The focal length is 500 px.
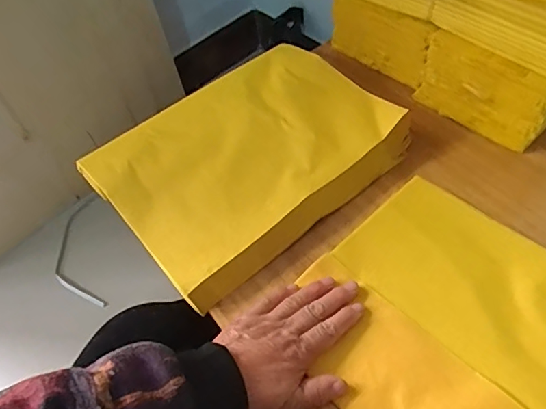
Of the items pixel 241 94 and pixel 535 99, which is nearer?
pixel 535 99

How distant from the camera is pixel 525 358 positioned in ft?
1.315

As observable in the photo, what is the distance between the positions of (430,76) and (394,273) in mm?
245

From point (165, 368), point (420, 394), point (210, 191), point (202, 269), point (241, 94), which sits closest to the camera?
point (165, 368)

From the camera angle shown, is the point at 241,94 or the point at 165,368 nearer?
the point at 165,368

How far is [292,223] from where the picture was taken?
0.487 metres

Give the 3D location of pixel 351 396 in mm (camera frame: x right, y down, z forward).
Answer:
(63, 154, 401)

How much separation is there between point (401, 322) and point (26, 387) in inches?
11.47

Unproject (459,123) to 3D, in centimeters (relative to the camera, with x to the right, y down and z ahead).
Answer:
(20.8, -9.1, 55.8)

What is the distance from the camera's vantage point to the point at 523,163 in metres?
0.522

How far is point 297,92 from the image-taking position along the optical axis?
57.7cm

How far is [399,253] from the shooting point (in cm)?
47.1

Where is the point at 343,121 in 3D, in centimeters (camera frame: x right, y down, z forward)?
(7.6, -9.0, 54.1)

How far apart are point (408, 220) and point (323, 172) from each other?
0.096m

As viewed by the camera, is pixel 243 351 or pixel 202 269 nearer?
pixel 243 351

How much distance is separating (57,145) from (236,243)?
0.731 m

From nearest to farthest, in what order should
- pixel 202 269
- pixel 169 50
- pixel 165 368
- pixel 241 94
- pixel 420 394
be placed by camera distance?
pixel 165 368, pixel 420 394, pixel 202 269, pixel 241 94, pixel 169 50

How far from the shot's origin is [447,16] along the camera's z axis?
1.680 ft

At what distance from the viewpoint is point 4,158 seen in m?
0.964

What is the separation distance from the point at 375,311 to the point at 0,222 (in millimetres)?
897

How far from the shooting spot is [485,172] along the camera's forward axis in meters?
0.520

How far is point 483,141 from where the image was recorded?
54.4 centimetres

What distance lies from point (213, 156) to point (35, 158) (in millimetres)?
645
